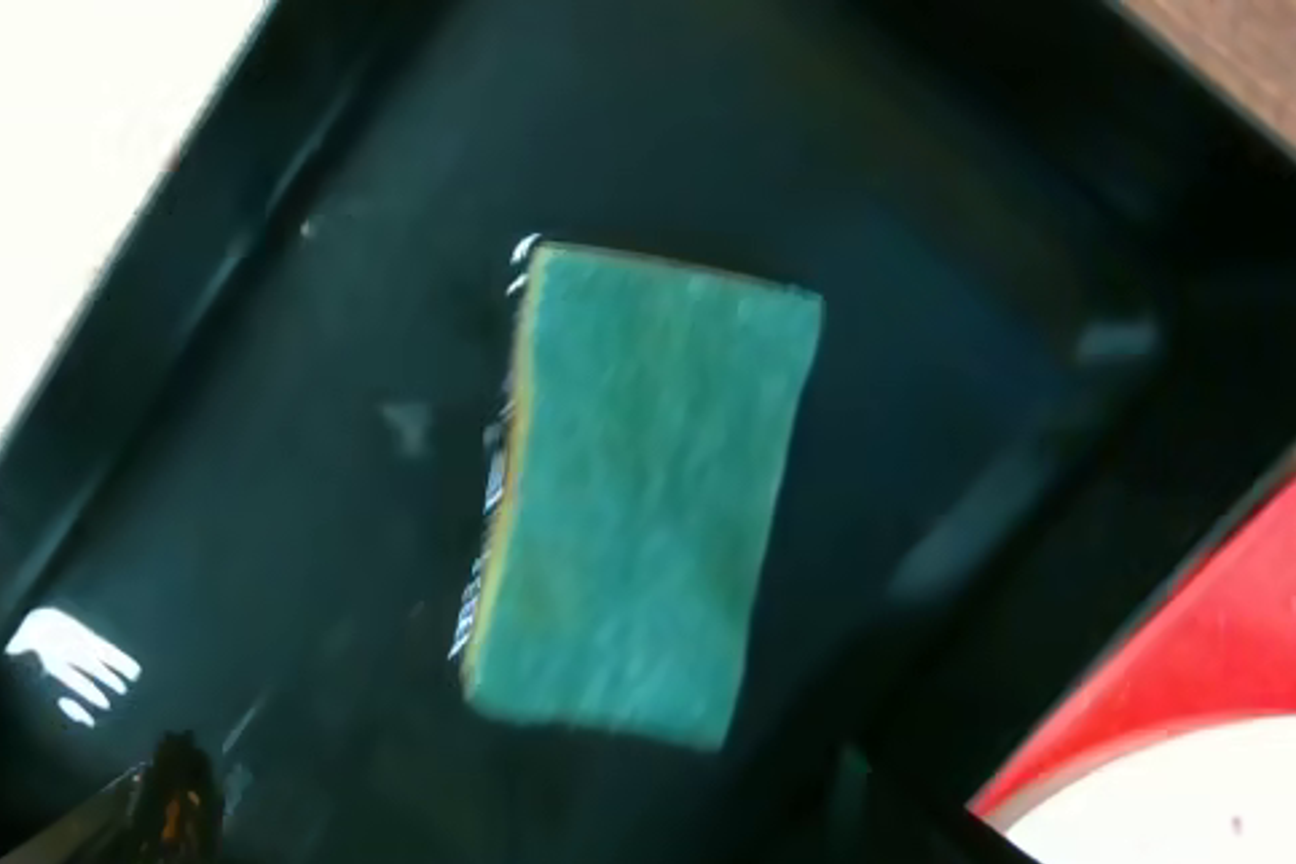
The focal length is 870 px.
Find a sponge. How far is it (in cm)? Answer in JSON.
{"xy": [645, 497], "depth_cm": 16.2}
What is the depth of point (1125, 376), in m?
0.19
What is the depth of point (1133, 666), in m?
0.20
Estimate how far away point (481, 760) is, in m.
0.21
